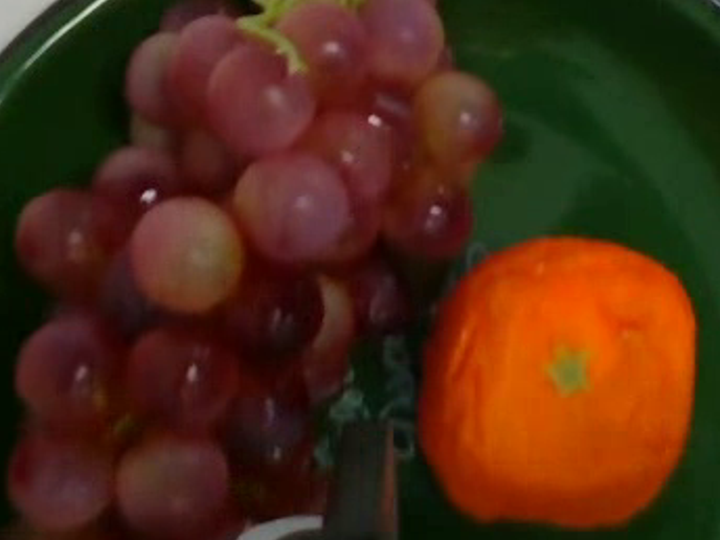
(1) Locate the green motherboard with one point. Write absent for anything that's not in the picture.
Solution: absent
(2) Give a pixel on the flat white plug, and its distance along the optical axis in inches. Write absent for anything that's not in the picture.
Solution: absent
(3) Please report the distance between the lens and the point at <557, 162>. Use inches.
Solution: 12.0 inches.
(4) Locate the orange and estimate the distance from the camera (inches). Write absent for anything that's not in the picture.
Solution: <557, 381>, 9.6 inches
(5) What's the range from the camera to the point at <645, 151> in inches?
Solution: 11.9 inches.
